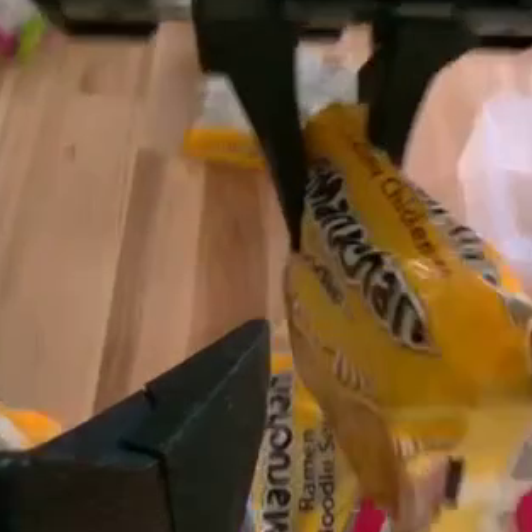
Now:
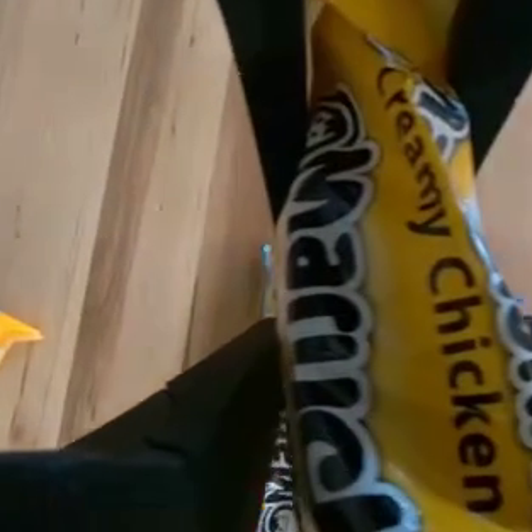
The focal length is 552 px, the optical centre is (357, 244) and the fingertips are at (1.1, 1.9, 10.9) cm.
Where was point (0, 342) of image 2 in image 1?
[30, 431]
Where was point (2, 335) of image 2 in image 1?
[32, 426]
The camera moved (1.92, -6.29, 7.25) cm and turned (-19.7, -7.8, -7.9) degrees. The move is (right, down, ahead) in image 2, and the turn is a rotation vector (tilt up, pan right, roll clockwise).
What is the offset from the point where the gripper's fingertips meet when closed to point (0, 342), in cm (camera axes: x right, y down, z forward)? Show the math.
In image 1: (30, 431)
Lens distortion: small
With the camera's turn undone = (30, 431) rotated by (19.7, 7.8, 7.9) degrees = (128, 193)
Parallax in y = 193 − 342 = -149 px
Pixels from centre = 193 − 244 = -51 px
Depth = (focal length × move down − pixels from centre × move ahead) ÷ parallax = (552 × (-6.29) − (-51) × 7.25) ÷ (-149) = (-3472.08 − (-369.75)) ÷ (-149) = -3102.33 ÷ (-149) = 20.8 cm
Right of the camera = (x − centre x) × depth ÷ focal length = (0 − 357) × 20.8 ÷ 552 = -13.5 cm
Down from the camera = (y − centre y) × depth ÷ focal length = (342 − 244) × 20.8 ÷ 552 = 3.7 cm
From the fingertips = (right, down, depth) − fingertips = (-13.5, 3.7, 20.8) − (1.1, 1.9, 10.9) = (-14.6, 1.8, 9.9) cm
Would closing now pinch that exact spot? no
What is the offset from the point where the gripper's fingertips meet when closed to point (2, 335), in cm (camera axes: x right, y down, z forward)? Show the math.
In image 1: (32, 426)
Lens distortion: small
With the camera's turn undone = (32, 426) rotated by (19.7, 7.8, 7.9) degrees = (129, 189)
Parallax in y = 189 − 335 = -146 px
Pixels from centre = 189 − 244 = -55 px
Depth = (focal length × move down − pixels from centre × move ahead) ÷ parallax = (552 × (-6.29) − (-55) × 7.25) ÷ (-146) = (-3472.08 − (-398.75)) ÷ (-146) = -3073.33 ÷ (-146) = 21.1 cm
Right of the camera ≈ -13.8 cm
Down from the camera ≈ 3.5 cm
From the fingertips = (right, down, depth) − fingertips = (-13.8, 3.5, 21.1) − (1.1, 1.9, 10.9) = (-14.9, 1.6, 10.2) cm
Would closing now pinch that exact spot? no
